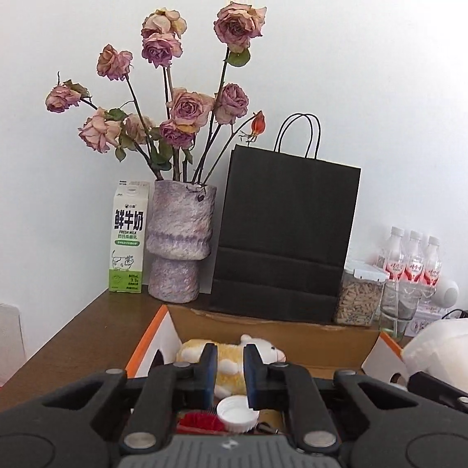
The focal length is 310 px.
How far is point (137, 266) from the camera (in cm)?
62.3
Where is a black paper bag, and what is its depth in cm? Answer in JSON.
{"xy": [289, 208], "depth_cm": 57.1}
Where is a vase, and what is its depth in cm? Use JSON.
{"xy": [179, 229], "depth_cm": 56.7}
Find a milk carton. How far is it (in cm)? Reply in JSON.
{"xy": [131, 197], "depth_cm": 58.4}
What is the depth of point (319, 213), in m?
0.567
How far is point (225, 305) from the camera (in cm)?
60.9
